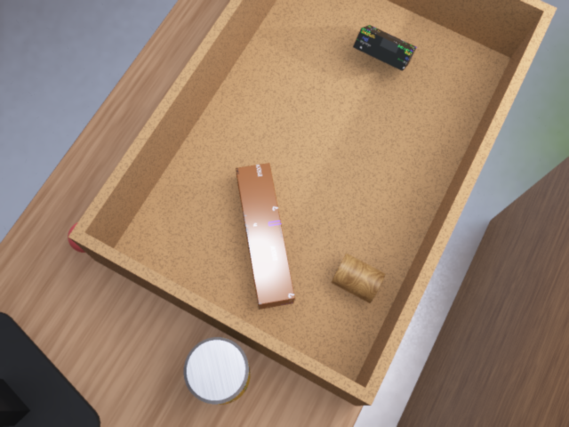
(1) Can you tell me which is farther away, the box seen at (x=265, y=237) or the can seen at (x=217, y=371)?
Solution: the box
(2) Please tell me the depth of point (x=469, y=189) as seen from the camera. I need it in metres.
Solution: 0.740 m
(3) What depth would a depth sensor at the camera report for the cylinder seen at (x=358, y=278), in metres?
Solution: 0.774 m
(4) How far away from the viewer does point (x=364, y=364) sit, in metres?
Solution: 0.777 m
